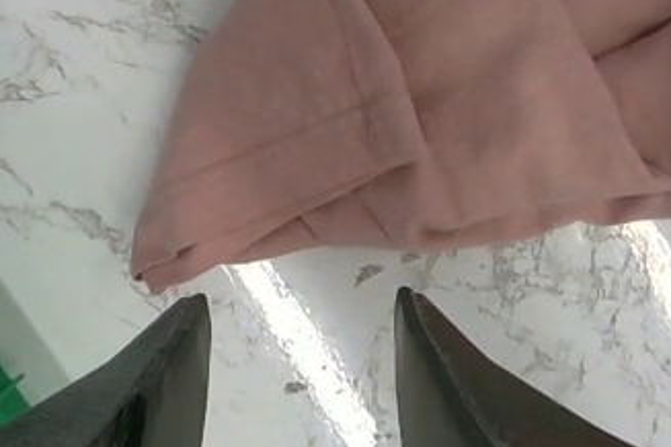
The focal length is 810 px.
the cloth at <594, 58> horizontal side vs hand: right
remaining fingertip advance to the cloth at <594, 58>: 175mm
